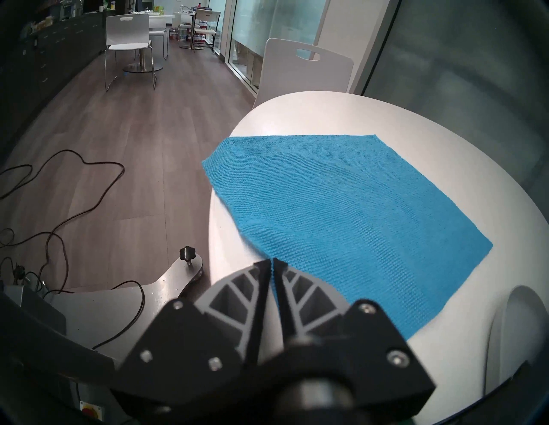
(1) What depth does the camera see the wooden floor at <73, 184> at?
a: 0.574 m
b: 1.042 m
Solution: b
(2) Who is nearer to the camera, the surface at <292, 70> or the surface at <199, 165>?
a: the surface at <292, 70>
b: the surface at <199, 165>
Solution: a
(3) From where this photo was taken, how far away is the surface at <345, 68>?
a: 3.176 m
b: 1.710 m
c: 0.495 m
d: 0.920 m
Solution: d
